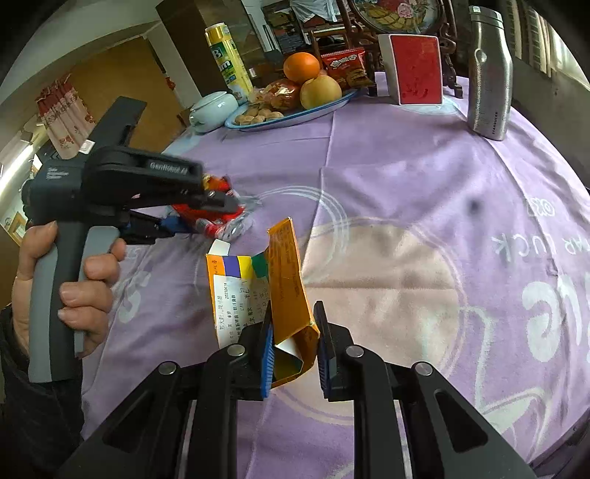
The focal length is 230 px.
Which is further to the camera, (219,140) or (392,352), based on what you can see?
(219,140)

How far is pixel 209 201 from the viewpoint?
0.586ft

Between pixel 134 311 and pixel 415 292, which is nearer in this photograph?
pixel 415 292

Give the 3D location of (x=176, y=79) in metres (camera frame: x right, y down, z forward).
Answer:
(-1.288, -1.857, 1.665)

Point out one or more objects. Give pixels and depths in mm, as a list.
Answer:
- orange carton [291, 295]: 102 mm

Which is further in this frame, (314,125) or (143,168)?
(314,125)

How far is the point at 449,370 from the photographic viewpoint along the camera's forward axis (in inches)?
4.02

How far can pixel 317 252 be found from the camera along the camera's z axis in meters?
0.186

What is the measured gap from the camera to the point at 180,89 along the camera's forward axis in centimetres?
177.3

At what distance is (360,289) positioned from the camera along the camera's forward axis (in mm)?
156

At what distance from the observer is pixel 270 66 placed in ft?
5.228

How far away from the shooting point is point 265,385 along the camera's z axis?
0.063 metres

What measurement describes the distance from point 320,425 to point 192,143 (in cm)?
62.1

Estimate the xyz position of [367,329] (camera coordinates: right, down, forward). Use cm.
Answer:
(4.7, 5.1, 13.7)

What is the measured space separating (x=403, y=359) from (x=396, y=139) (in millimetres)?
264

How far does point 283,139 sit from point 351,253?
0.820 ft

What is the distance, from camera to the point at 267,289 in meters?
0.151

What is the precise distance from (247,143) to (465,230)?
36.2 cm
